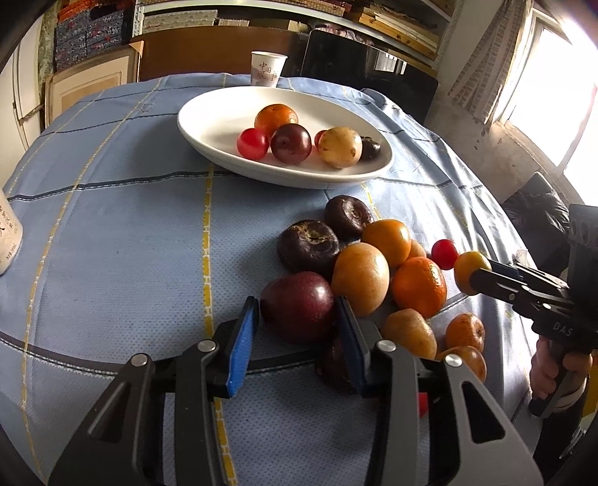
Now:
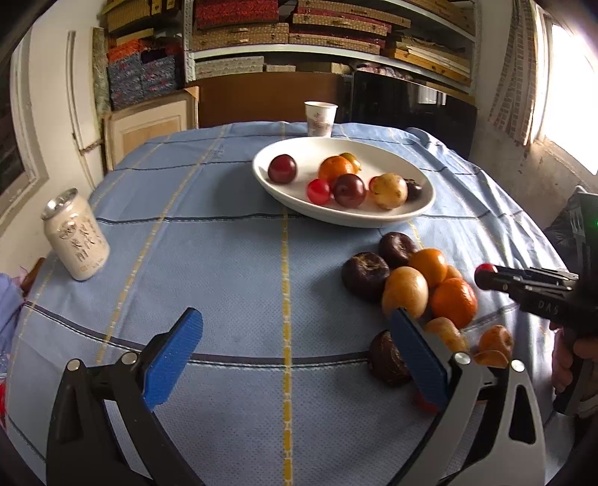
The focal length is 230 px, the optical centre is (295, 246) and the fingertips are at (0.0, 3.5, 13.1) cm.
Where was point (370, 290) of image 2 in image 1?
[315, 271]
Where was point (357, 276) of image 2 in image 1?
[298, 253]
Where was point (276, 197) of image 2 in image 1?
[201, 151]
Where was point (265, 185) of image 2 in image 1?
[189, 137]
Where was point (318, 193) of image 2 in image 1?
[252, 146]
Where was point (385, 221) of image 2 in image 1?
[334, 182]
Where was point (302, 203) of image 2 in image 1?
[231, 157]
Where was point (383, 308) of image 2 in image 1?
[333, 296]
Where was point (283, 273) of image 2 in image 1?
[203, 247]
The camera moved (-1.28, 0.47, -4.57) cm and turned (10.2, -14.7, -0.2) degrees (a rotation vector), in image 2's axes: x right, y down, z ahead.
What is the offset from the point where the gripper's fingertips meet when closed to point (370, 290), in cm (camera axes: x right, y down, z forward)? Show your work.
In image 1: (315, 271)
Lens distortion: too large to triangulate
Depth ≈ 17.7 cm
Right of the camera ≈ 6.0 cm
Down from the camera ≈ 3.5 cm
From the fingertips = (right, down, depth) - fingertips = (6.0, 3.5, 17.7) - (0.0, 3.5, 13.1) = (6.0, 0.0, 4.6) cm
Between the fingers? no
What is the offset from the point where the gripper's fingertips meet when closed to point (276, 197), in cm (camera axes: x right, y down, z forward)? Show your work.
In image 1: (201, 151)
Lens distortion: too large to triangulate
Depth ≈ 24.9 cm
Right of the camera = (x - centre x) · depth / focal length = (276 - 295) · 24.9 / 230 = -2.1 cm
Down from the camera = (y - centre y) · depth / focal length = (197 - 246) · 24.9 / 230 = -5.3 cm
From the fingertips = (right, down, depth) - fingertips = (-2.1, -5.3, 24.9) - (0.0, 3.5, 13.1) = (-2.1, -8.8, 11.8) cm
Between the fingers? no
